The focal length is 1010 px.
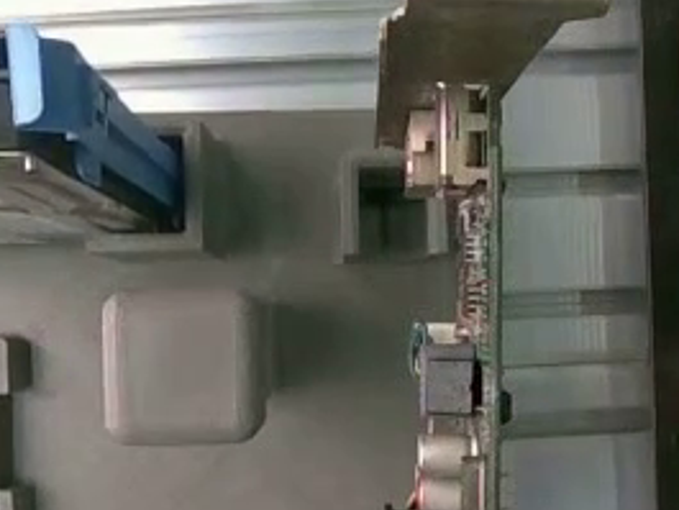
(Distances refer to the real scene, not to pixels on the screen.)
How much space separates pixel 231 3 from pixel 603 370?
0.17m

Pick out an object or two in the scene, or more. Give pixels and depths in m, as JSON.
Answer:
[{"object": "thin dark gpu", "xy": [452, 426], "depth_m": 0.155}]

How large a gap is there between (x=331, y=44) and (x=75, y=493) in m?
0.17

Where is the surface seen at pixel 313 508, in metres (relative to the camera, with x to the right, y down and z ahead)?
(-0.008, 0.083, 0.325)

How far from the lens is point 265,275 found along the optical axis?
1.081 ft

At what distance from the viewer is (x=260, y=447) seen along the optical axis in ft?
1.07

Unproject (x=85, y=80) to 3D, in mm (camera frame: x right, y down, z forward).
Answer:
(-45, -31, 188)

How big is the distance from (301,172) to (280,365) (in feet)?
0.20

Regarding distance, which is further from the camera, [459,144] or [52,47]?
[52,47]

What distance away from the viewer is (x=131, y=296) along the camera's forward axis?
0.627 ft

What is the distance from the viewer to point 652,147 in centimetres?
31.7

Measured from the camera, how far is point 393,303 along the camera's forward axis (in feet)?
1.08

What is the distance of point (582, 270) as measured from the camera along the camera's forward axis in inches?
13.11

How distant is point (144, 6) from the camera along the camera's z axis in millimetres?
343

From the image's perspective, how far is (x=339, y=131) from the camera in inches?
13.10

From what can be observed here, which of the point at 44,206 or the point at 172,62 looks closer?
the point at 44,206

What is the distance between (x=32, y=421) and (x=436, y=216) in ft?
0.48

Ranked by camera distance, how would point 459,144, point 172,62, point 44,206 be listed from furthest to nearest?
point 172,62 > point 44,206 > point 459,144
